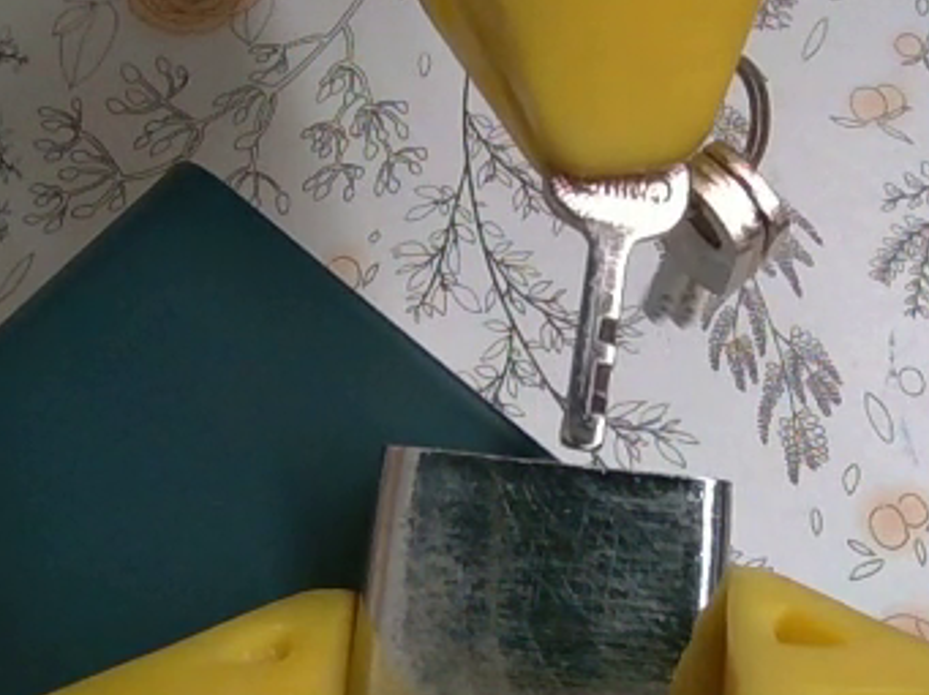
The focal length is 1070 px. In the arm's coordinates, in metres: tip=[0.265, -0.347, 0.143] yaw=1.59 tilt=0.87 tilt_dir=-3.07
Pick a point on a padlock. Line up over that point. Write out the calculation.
Padlock: at (546, 620)
Going straight down, the gripper lands at: (525, 640)
Gap right in the picture ~ 0.002 m
Gap up in the picture ~ 0.001 m
Picture right, in the arm's axes = (cos(yaw), sin(yaw)) = (cos(1.59), sin(1.59)) = (-0.019, 1.000)
Picture up, in the arm's axes = (-sin(yaw), cos(yaw)) = (-1.000, -0.019)
Move = gap right * picture right + gap up * picture up = 0.002 * (-0.019, 1.000) + 0.001 * (-1.000, -0.019) = (-0.001, 0.002) m
Goal = tip + move = (0.265, -0.347) + (-0.001, 0.002) = (0.264, -0.345) m
Length of the move = sqrt((-0.001)**2 + 0.002**2) = 0.002 m
Lined up to begin with (within 0.02 m)? 0.002 < 0.02, so yes
